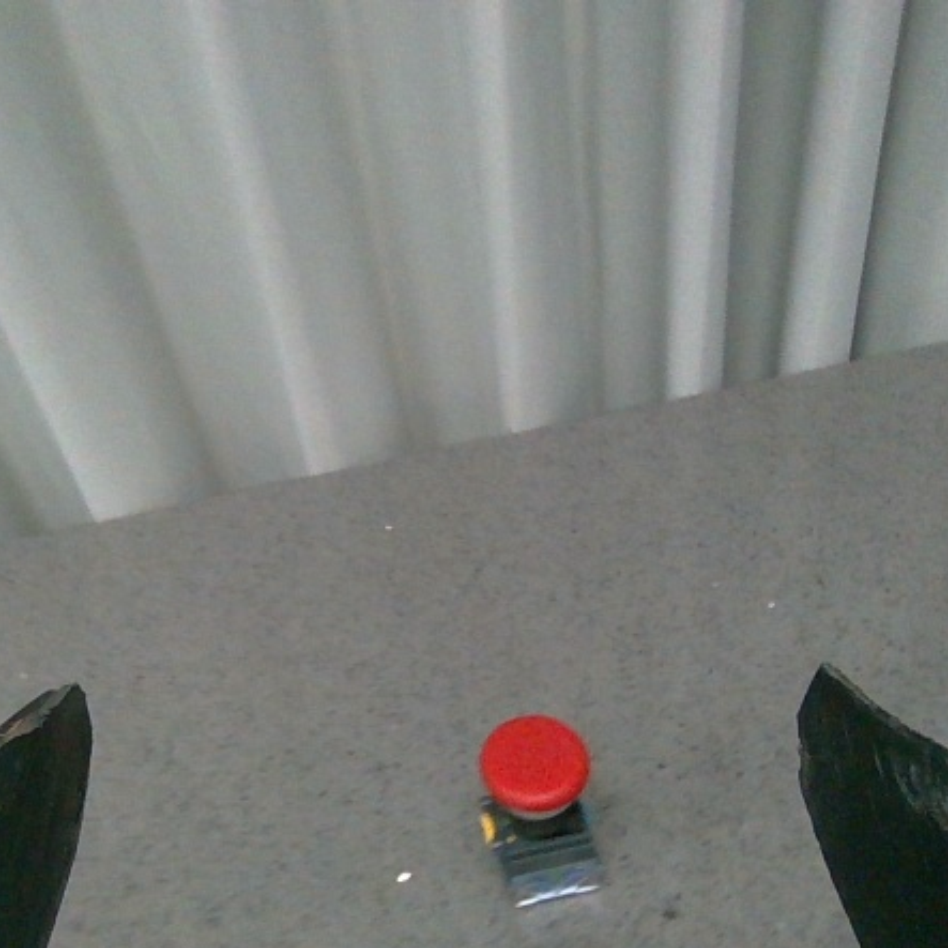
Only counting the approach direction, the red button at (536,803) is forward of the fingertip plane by 5 in.
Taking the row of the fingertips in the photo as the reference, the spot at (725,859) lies below it.
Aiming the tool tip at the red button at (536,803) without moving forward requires 2 in right and 6 in down.
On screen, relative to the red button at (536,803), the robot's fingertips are higher.
